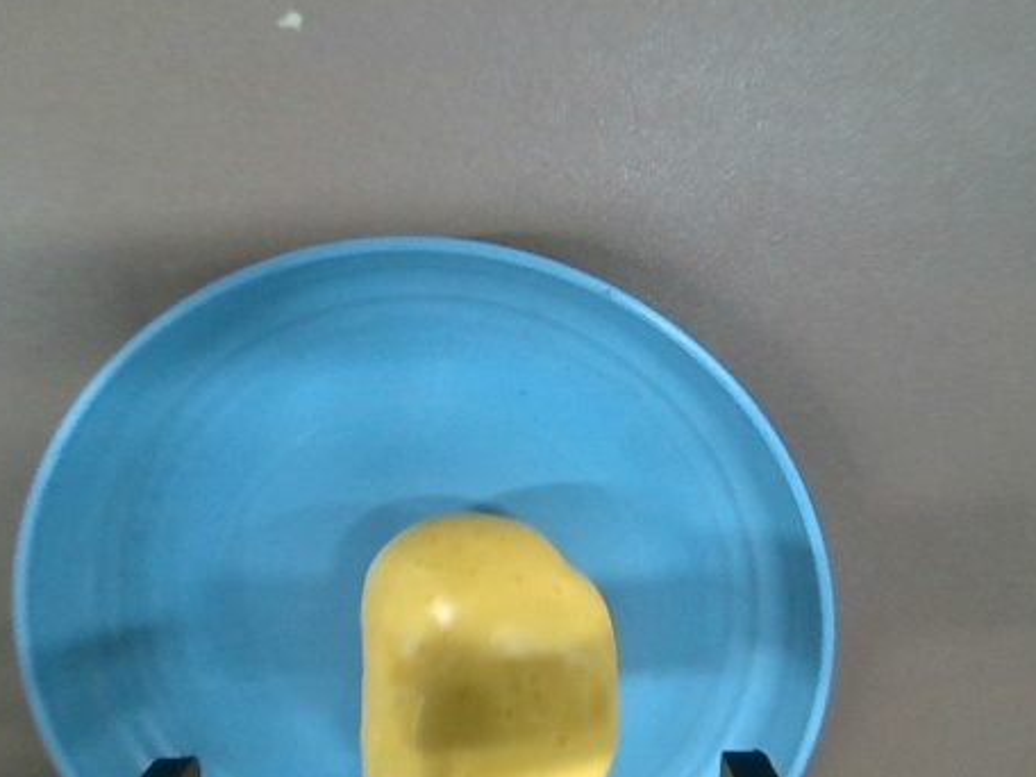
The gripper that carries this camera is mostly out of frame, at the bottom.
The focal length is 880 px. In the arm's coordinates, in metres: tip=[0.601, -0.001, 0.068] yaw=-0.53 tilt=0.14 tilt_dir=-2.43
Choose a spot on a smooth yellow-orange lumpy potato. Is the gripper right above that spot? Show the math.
Smooth yellow-orange lumpy potato: pixel (487, 732)
Going straight down, the gripper lands at: (475, 700)
Offset right in the picture ~ 0.002 m
Offset up in the picture ~ -0.007 m
Picture right, in the arm's axes = (cos(yaw), sin(yaw)) = (cos(-0.53), sin(-0.53)) = (0.863, -0.506)
Picture up, in the arm's axes = (-sin(yaw), cos(yaw)) = (0.506, 0.863)
Move = offset right * picture right + offset up * picture up = 0.002 * (0.863, -0.506) + (-0.007) * (0.506, 0.863) = (-0.002, -0.007) m
New position = tip + move = (0.601, -0.001) + (-0.002, -0.007) = (0.599, -0.008) m
Length of the move = sqrt((-0.002)**2 + (-0.007)**2) = 0.007 m
Lined up (within 0.02 m)? 0.007 < 0.02, so yes
